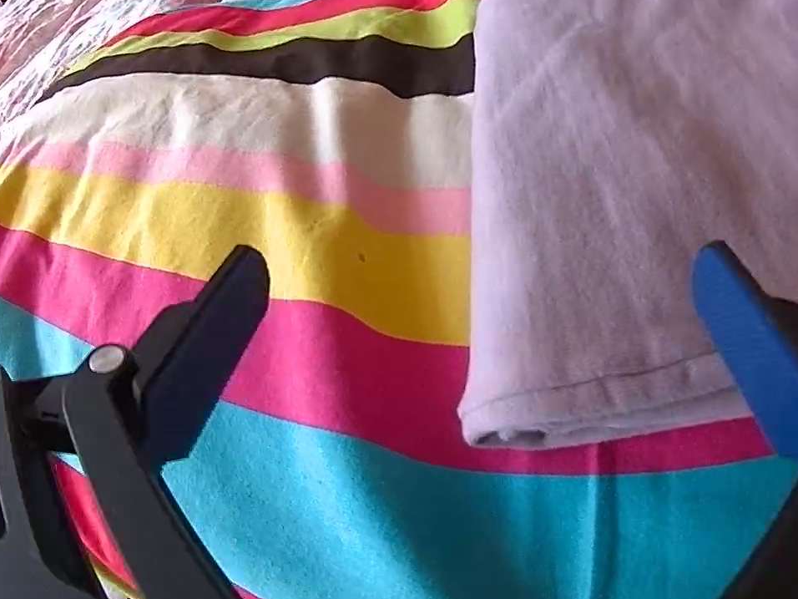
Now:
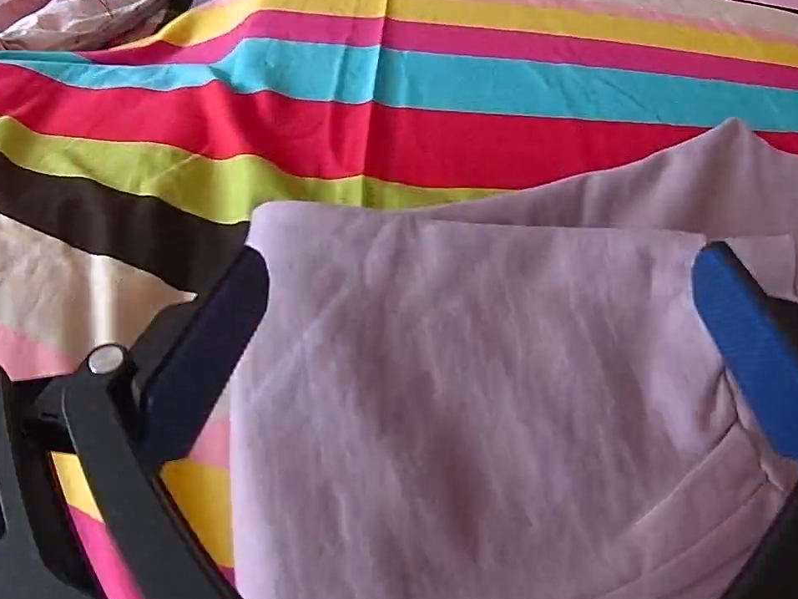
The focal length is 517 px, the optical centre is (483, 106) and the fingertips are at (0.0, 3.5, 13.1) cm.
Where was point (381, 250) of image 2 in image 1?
out of view
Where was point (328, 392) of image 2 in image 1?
[577, 94]
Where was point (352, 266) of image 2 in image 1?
[582, 7]
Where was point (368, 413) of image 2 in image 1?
[621, 104]
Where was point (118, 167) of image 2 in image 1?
[332, 27]
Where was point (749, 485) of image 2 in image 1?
out of view
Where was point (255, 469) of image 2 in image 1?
[503, 174]
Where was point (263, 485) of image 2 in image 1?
[514, 184]
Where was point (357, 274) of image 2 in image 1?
[587, 12]
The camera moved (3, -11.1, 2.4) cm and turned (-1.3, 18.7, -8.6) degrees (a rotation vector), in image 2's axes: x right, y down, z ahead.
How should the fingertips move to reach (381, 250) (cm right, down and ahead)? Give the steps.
Match in image 1: out of view, so can't triangulate
Depth ≈ 20.3 cm
Right of the camera ≈ -4.1 cm
Down from the camera ≈ 5.9 cm
Offset = (right, down, depth) - fingertips = (-4.1, 5.9, 20.3) - (0.0, 3.5, 13.1) = (-4.1, 2.4, 7.2) cm
Between the fingers? no
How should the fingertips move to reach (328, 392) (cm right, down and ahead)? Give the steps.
Match in image 1: (577, 94)
Lens distortion: too large to triangulate
Depth ≈ 16.1 cm
Right of the camera ≈ -5.6 cm
Down from the camera ≈ 10.4 cm
Offset = (right, down, depth) - fingertips = (-5.6, 10.4, 16.1) - (0.0, 3.5, 13.1) = (-5.6, 6.9, 3.0) cm
Between the fingers? no
